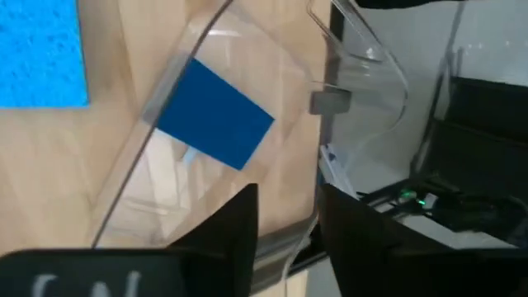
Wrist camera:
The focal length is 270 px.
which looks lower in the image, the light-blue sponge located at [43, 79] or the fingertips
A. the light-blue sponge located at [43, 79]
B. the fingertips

B

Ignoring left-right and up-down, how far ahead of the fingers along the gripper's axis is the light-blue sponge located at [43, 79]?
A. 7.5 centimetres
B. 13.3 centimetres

A

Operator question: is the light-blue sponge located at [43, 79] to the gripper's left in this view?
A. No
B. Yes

B

